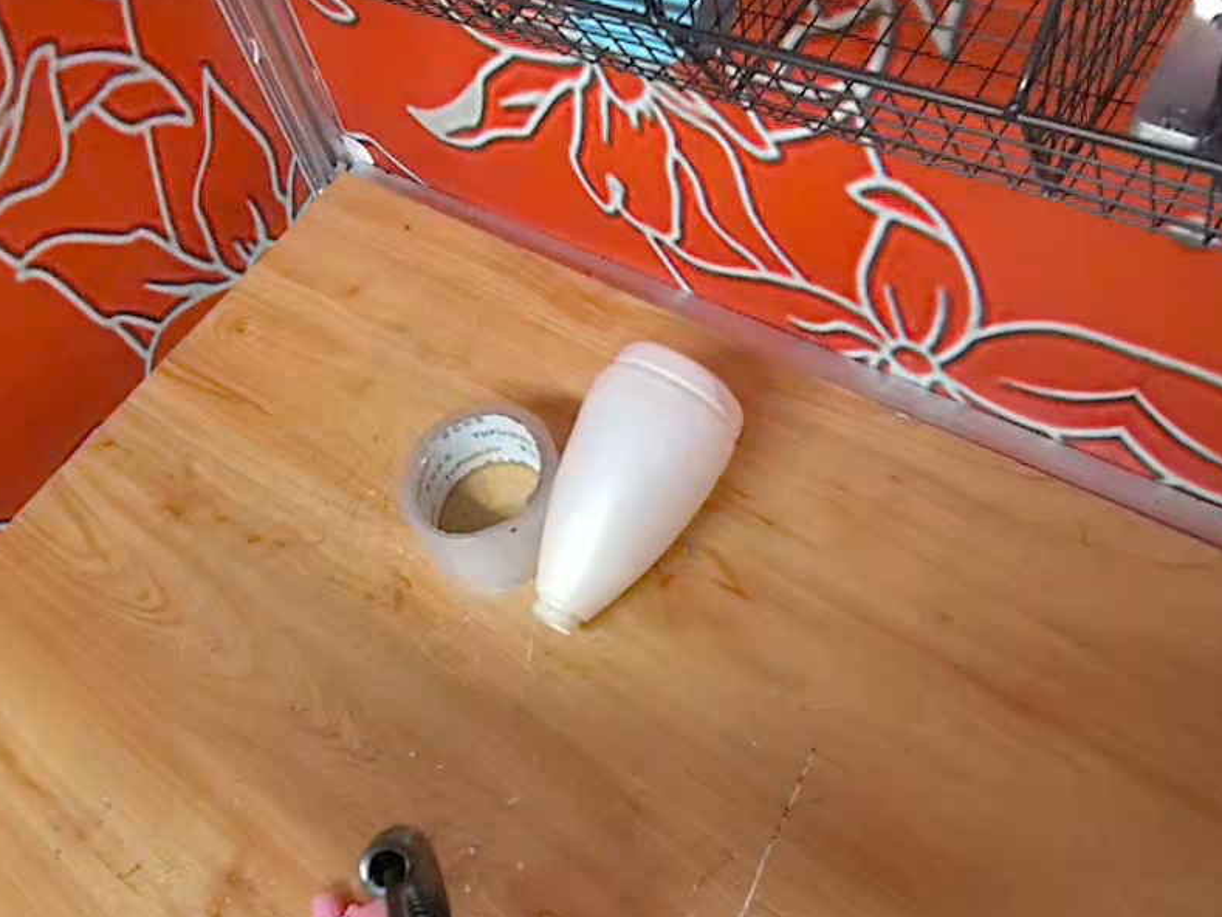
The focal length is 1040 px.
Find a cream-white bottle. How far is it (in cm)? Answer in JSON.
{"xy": [657, 428], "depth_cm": 53.1}
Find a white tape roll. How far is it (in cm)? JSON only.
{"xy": [493, 434], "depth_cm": 61.1}
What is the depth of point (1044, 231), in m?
0.484
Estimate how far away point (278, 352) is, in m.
0.738
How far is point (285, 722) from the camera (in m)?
0.593
